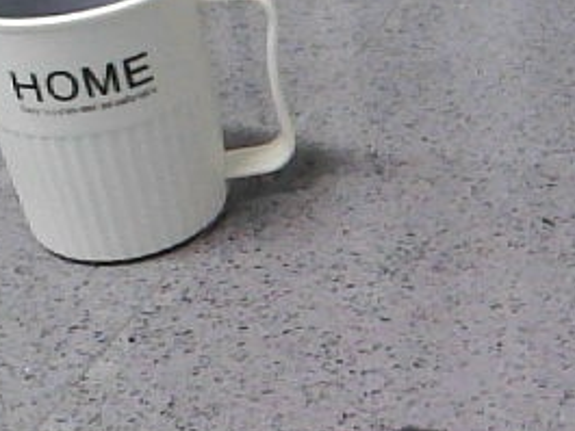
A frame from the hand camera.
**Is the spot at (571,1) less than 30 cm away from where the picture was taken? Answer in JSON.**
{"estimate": false}

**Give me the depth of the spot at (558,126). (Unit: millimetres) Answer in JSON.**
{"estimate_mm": 422}

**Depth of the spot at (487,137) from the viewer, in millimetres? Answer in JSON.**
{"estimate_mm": 422}

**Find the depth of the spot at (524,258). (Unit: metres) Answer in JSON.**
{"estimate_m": 0.351}

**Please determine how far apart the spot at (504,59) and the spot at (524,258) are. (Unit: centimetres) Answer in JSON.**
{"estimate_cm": 15.5}

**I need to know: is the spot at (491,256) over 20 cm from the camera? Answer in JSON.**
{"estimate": true}

